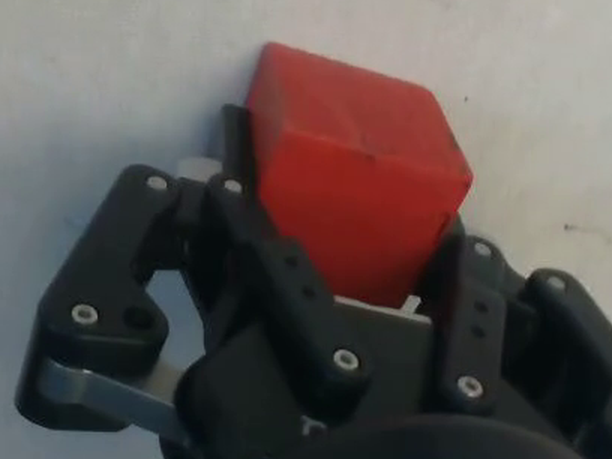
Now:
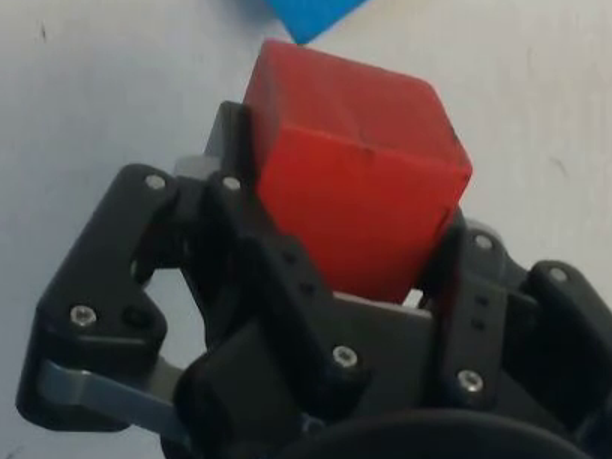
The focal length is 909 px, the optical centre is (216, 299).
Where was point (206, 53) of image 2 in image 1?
out of view
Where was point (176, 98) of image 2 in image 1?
out of view
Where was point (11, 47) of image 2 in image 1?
out of view
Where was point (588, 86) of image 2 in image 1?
out of view
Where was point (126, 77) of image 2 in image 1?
out of view
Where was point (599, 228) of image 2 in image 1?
out of view
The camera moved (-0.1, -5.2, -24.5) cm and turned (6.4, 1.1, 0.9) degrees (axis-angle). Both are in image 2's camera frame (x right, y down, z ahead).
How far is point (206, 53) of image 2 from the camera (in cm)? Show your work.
In image 1: out of view, so can't triangulate
Depth ≈ 41.7 cm
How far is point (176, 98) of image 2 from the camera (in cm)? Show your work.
In image 1: out of view, so can't triangulate
Depth ≈ 42.7 cm
